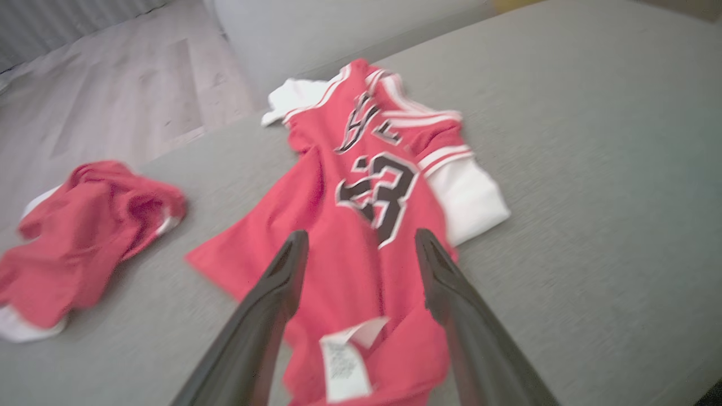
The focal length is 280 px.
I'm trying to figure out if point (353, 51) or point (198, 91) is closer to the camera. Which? point (353, 51)
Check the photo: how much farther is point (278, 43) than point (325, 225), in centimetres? 37.9
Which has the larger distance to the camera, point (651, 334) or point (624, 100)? point (624, 100)
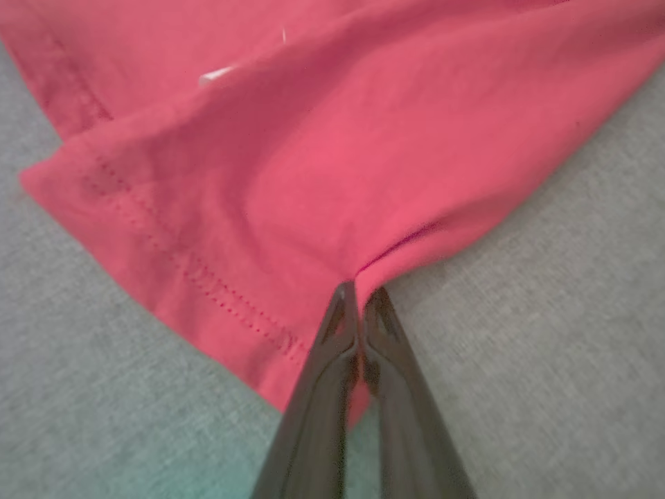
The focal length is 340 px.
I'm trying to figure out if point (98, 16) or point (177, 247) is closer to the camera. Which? point (177, 247)
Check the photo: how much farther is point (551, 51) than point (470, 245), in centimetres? 2.1
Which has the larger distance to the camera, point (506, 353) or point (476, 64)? point (476, 64)
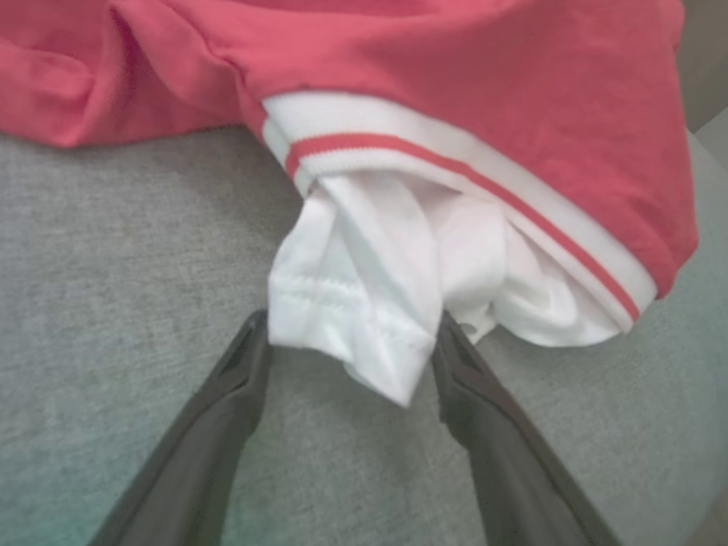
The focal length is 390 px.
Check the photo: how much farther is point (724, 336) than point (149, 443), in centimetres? 16.0
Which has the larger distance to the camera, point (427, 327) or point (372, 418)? point (372, 418)
